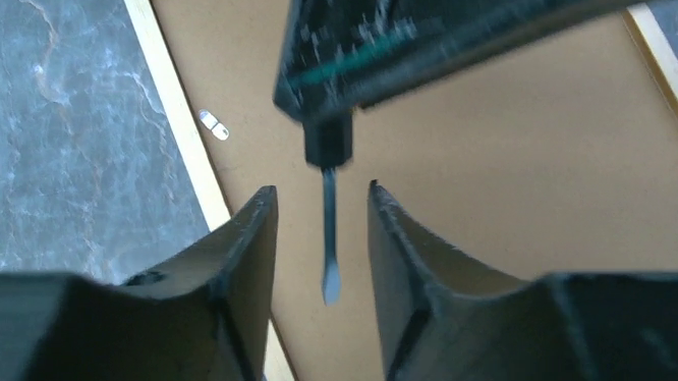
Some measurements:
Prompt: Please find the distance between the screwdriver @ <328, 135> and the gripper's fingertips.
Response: I estimate 3.9 cm.

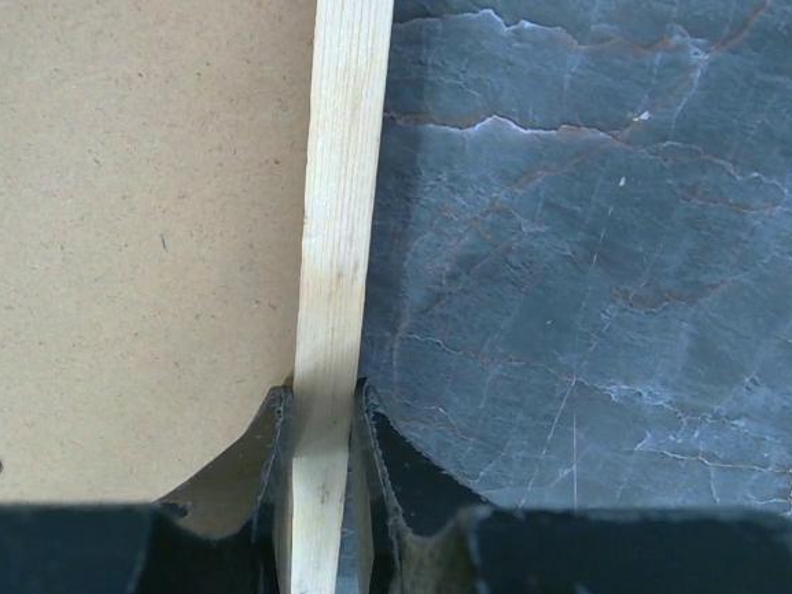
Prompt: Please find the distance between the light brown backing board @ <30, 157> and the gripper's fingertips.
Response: I estimate 8.9 cm.

